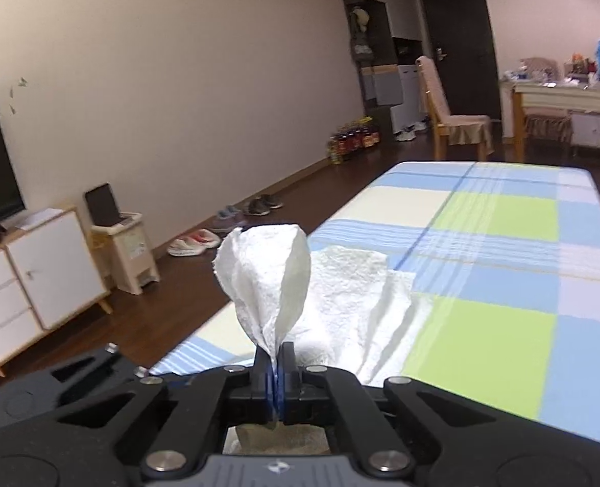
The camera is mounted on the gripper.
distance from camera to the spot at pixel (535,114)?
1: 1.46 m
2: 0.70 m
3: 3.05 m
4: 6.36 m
3
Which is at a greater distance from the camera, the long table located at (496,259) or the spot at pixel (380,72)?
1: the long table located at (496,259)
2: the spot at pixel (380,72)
2
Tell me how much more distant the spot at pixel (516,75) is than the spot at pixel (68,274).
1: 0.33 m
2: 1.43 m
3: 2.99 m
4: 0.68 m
4
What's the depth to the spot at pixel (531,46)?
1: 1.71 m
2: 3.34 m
2
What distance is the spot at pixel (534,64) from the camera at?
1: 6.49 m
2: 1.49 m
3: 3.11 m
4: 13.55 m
3
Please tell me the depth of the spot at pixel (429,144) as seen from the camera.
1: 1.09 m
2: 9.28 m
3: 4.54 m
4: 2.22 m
3
